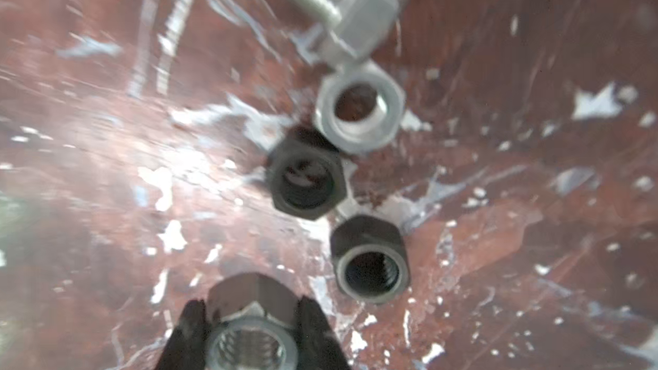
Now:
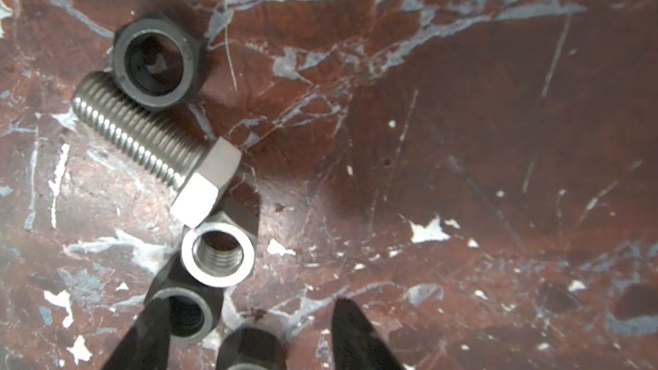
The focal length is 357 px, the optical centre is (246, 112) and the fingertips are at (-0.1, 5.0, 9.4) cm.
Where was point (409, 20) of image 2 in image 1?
out of view
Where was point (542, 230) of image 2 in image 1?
out of view
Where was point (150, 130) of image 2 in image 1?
out of view
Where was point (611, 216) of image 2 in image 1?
out of view
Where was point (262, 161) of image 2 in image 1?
[410, 13]
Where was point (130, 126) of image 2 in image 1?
out of view
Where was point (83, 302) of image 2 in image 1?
[183, 181]
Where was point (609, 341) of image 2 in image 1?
out of view
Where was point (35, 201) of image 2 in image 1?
[143, 62]
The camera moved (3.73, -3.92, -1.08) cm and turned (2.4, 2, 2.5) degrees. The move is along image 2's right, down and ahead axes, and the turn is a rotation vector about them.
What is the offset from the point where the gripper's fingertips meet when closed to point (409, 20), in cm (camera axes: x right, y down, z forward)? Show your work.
Match in image 1: out of view, so can't triangulate
Depth by eye ≈ 10.0 cm
Right of the camera ≈ 4.6 cm
Down from the camera ≈ -2.4 cm
Offset = (right, down, depth) - fingertips = (4.6, -2.4, 10.0) - (-0.1, 5.0, 9.4) = (4.7, -7.4, 0.6) cm
Would the fingertips close on that exact spot? no
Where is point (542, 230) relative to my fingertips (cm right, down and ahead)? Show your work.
Match in image 1: out of view, so can't triangulate
Depth by eye ≈ 11.3 cm
Right of the camera ≈ 9.4 cm
Down from the camera ≈ 3.5 cm
Offset = (right, down, depth) - fingertips = (9.4, 3.5, 11.3) - (-0.1, 5.0, 9.4) = (9.5, -1.5, 1.9) cm
Would the fingertips close on that exact spot? no
